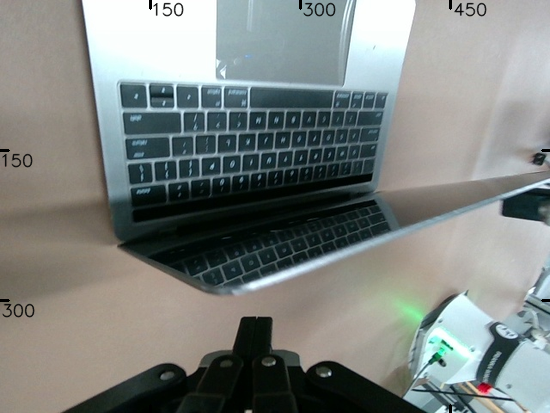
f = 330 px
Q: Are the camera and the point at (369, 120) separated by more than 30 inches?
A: no
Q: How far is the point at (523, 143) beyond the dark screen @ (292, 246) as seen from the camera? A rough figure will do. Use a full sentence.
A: Compared with the dark screen @ (292, 246), the point at (523, 143) is farther from the lens by 16 inches.
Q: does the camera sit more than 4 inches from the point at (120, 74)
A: yes
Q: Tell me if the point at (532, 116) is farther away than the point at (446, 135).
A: yes
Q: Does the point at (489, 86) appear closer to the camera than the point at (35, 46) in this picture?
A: no
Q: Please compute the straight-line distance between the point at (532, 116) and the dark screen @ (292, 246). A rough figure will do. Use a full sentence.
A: The 3D distance between the point at (532, 116) and the dark screen @ (292, 246) comes to 25 inches.
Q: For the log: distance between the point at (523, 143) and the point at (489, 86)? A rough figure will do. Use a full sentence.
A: Measured point to point, the point at (523, 143) and the point at (489, 86) are 9 inches apart.
